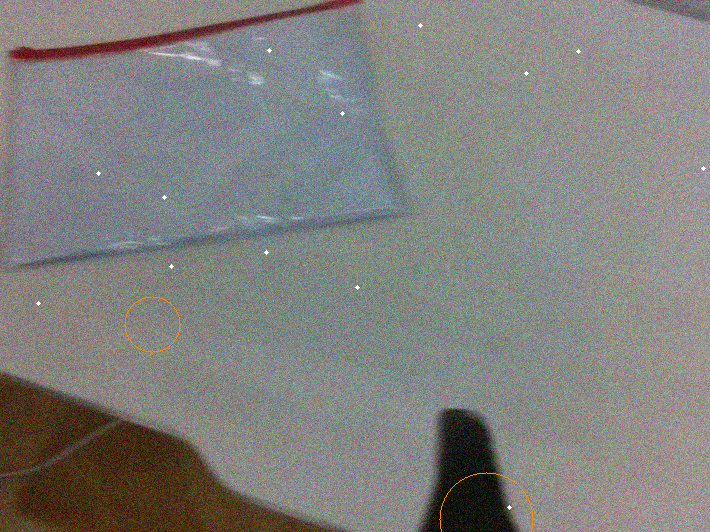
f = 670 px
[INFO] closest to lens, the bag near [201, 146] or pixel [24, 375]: Pixel [24, 375].
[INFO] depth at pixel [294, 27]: 26in.
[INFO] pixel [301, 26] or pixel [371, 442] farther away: Pixel [301, 26].
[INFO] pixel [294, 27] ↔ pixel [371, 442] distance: 16in.
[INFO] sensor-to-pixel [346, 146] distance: 23in.
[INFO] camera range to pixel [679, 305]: 21in.
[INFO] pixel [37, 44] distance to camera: 25in.
